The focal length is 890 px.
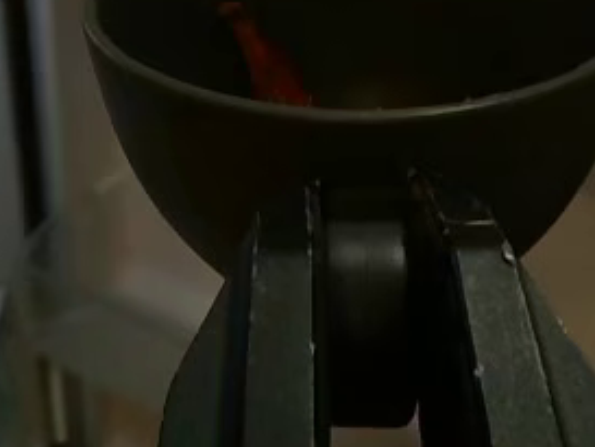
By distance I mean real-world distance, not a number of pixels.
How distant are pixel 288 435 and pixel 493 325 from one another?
0.067ft

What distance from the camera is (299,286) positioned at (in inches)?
3.29

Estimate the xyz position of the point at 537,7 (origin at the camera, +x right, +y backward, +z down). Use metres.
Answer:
(0.045, -0.163, -0.041)

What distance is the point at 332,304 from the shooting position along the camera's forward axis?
0.09m

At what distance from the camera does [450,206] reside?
93mm

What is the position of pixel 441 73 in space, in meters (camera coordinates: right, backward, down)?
(0.030, -0.183, -0.032)

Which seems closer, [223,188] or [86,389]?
[223,188]

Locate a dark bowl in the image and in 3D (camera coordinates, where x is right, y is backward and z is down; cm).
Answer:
[367,75], at (1.5, -18.8, -3.2)

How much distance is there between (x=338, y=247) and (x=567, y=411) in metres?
0.03

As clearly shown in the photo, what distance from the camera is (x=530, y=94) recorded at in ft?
0.35

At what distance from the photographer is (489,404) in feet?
0.24

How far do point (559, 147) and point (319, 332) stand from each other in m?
0.05

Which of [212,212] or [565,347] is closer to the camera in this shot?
[565,347]

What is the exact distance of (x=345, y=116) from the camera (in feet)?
0.34

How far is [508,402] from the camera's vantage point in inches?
2.84

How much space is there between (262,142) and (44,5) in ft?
1.77

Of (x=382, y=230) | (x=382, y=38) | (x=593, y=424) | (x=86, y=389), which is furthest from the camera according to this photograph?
(x=86, y=389)

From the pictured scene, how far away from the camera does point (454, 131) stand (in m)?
0.11
